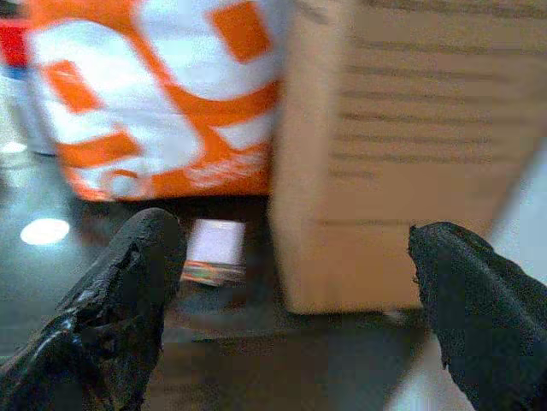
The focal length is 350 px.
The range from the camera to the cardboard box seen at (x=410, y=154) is 9.8 in.
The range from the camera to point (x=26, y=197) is 18.4 in.
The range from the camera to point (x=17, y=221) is 17.0 in.
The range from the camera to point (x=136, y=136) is 15.5 in.
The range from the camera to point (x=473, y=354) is 2.9 in.
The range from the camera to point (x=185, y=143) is 15.9 in.
